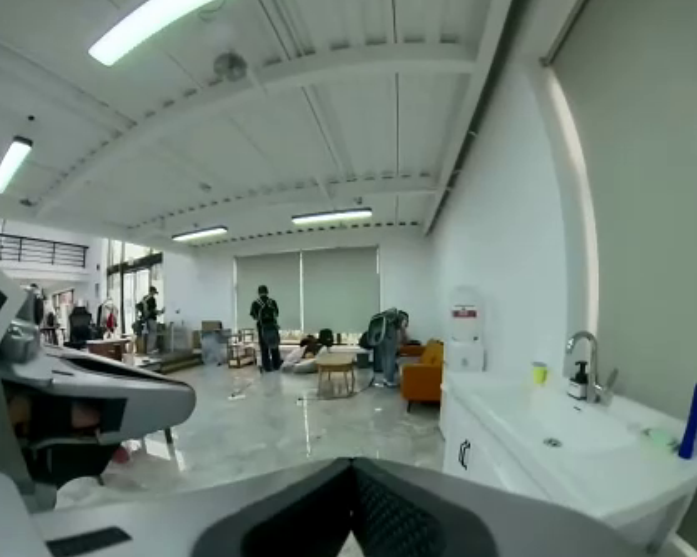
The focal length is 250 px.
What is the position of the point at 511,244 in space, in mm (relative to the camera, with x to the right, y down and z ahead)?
(1049, -260, 1504)

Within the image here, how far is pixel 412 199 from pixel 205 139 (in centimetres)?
293.6

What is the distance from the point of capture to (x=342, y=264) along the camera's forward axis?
16.292ft

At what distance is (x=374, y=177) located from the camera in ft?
11.001

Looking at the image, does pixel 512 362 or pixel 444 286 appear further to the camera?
pixel 444 286

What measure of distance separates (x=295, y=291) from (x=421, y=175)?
3078 millimetres

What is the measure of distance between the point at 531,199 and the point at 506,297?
0.654 m

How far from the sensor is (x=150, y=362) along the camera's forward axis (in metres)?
1.642

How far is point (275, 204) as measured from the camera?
3647mm

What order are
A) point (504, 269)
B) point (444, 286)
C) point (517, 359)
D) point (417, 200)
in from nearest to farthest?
point (517, 359), point (504, 269), point (444, 286), point (417, 200)

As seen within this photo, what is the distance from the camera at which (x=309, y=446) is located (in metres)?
1.722

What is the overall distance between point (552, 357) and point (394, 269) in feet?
12.810

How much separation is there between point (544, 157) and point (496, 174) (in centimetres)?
68.7

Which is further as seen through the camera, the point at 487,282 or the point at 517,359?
the point at 487,282

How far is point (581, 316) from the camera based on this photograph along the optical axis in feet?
2.873

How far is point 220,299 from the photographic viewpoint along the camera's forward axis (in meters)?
4.978

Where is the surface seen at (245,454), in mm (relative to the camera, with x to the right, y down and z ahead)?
(-815, 1319, 1558)

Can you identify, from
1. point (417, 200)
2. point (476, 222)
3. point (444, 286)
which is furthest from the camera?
point (417, 200)

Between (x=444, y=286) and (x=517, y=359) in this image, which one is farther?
(x=444, y=286)

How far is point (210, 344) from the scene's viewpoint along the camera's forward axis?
4922mm

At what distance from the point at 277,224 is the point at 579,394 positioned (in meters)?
4.699

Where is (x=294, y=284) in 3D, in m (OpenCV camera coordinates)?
(-1.077, 0.101, 5.004)

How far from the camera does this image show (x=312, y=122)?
2.290 meters
